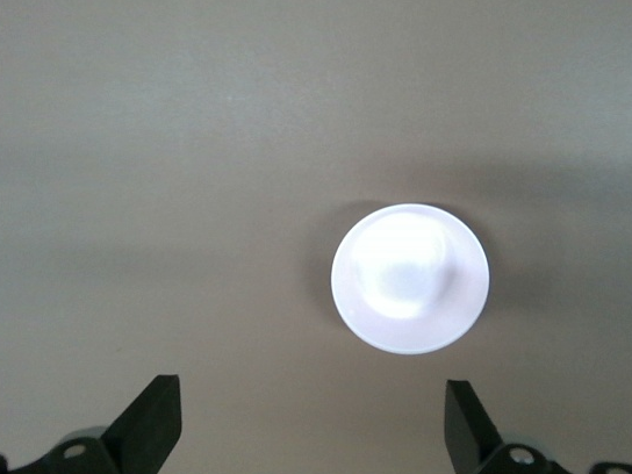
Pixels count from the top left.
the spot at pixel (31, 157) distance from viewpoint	40.7 centimetres
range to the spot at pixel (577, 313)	37.1 centimetres
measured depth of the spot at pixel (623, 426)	38.5 centimetres
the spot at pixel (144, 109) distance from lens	38.5 centimetres
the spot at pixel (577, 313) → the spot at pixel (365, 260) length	18.9 centimetres
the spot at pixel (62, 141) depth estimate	40.0 centimetres
